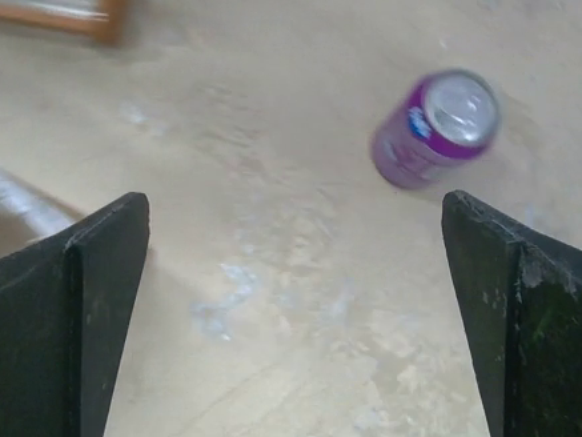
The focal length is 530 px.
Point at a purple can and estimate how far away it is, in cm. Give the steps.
Position in the image: (445, 124)
Opposite edges: (412, 90), (454, 165)
Span in the image = √((454 − 412)² + (165 − 90)²) = 86 px
Real span ≈ 5.8 cm
Depth = focal length × real span / span in the image = 530 × 5.8 / 86 = 35.7 cm
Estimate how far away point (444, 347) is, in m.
0.41
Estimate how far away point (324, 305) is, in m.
0.40
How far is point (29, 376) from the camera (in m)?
0.08
